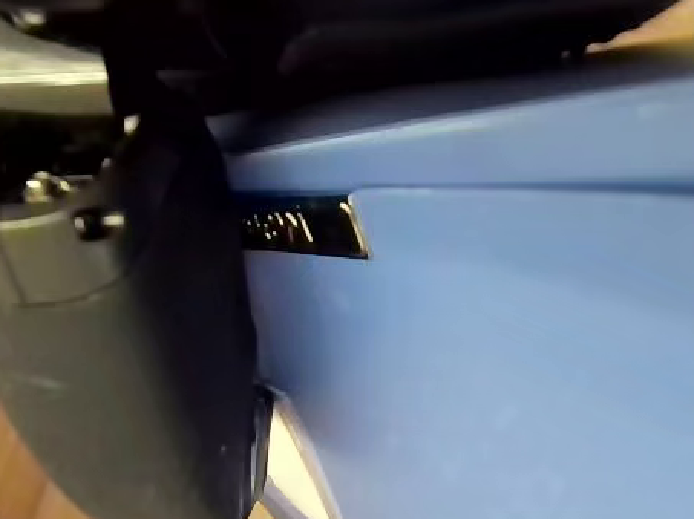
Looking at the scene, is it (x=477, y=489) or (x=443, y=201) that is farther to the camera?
(x=477, y=489)

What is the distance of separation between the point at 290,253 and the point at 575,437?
0.049 meters

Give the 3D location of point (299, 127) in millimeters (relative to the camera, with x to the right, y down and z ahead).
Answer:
(-7, -19, 64)

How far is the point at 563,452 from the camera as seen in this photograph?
0.235 ft

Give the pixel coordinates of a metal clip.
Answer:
[302,230]

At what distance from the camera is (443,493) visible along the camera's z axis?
0.296 ft

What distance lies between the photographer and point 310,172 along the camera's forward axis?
0.209 feet

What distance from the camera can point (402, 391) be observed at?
78 mm

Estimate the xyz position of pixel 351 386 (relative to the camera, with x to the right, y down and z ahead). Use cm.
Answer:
(0.1, 2.3, 8.4)

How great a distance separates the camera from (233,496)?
3.01 inches

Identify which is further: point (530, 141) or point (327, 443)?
point (327, 443)

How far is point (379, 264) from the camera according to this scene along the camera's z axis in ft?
0.217

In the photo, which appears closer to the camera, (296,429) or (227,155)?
(227,155)

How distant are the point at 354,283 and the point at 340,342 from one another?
1.4 centimetres

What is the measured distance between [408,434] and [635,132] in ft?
0.195

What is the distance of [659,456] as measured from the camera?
6.4 cm

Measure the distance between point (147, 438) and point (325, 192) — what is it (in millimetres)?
41

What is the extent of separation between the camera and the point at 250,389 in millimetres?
79
